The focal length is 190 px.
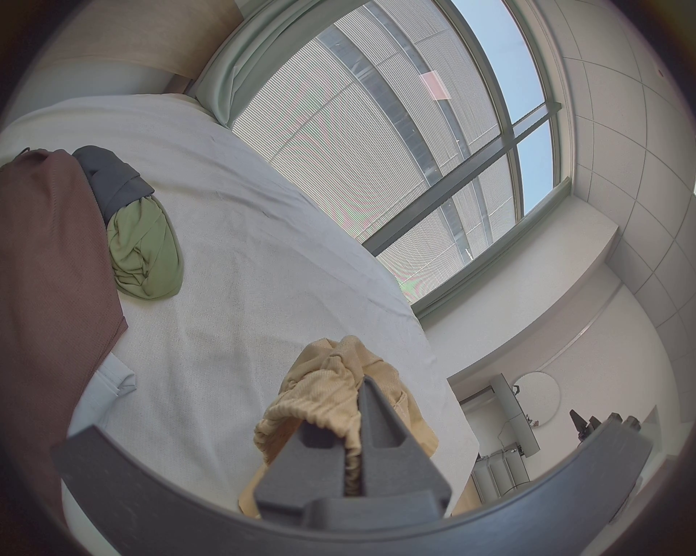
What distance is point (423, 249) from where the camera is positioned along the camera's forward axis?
163.2 cm

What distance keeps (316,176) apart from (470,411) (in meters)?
2.891

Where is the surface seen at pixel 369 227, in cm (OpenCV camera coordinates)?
(18.1, -40.6, 148.3)

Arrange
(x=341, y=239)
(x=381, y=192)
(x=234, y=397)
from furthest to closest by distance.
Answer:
1. (x=381, y=192)
2. (x=341, y=239)
3. (x=234, y=397)

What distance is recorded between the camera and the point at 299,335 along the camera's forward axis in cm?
32.5

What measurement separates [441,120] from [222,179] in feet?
4.727

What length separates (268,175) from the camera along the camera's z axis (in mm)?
725

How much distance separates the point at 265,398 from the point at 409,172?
1501 mm

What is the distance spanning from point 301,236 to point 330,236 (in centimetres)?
28.2

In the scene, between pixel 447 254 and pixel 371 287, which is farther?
pixel 447 254

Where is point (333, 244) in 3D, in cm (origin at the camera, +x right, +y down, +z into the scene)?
(-6.4, -15.3, 83.5)

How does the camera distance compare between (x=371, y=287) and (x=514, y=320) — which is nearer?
(x=371, y=287)

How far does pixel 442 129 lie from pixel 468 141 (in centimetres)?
28.6

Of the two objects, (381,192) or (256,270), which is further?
(381,192)

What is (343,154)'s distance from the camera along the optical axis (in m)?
1.049

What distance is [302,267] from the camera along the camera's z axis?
19.23 inches

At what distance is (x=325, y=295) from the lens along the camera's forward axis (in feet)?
1.608

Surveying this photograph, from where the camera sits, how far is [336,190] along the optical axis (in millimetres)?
1205

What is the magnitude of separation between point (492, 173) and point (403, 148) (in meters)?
0.939

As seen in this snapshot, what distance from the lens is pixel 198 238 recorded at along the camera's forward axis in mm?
259

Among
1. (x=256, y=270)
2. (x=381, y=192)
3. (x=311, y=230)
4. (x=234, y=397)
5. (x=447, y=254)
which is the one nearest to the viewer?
(x=234, y=397)

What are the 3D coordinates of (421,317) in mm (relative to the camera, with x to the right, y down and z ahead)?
(829, 451, 2008)

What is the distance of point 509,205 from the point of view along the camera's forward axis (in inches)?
60.66
